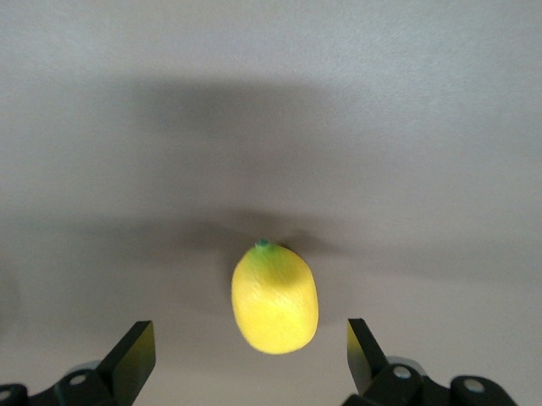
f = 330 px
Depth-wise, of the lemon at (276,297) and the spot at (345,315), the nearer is the lemon at (276,297).
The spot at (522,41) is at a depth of 0.197 m.
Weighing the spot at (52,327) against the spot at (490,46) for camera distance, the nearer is the spot at (490,46).
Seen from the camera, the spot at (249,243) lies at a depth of 0.261 m.
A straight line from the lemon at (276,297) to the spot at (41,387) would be 0.312 m long.
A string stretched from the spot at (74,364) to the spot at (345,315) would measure 0.276 m.
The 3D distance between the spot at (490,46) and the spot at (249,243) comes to 0.208 m.
